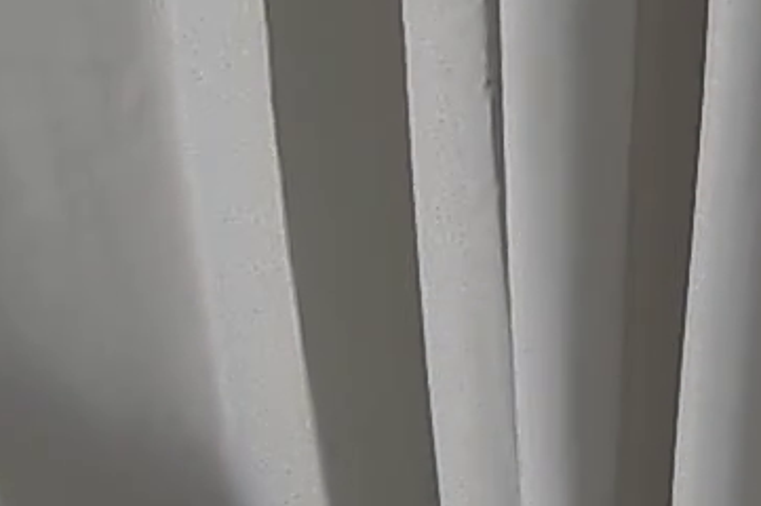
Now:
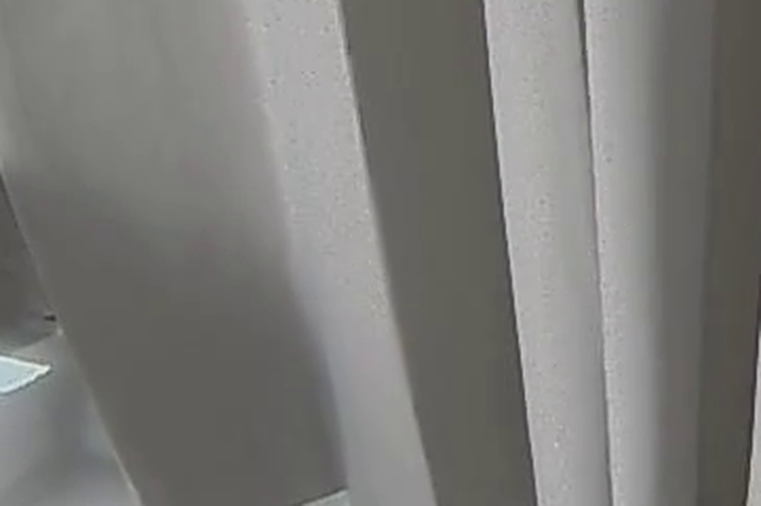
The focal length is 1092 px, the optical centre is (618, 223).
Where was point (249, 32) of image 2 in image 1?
[190, 223]
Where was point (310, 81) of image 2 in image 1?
[248, 275]
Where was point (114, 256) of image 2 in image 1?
[53, 430]
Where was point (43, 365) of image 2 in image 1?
out of view
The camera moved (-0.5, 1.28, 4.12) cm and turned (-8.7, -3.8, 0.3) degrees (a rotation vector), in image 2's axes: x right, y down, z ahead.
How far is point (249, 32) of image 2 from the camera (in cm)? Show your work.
In image 1: (190, 223)
Lens distortion: too large to triangulate
Depth ≈ 59.5 cm
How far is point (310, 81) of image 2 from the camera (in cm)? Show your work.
In image 1: (248, 275)
Lens distortion: too large to triangulate
Depth ≈ 51.7 cm
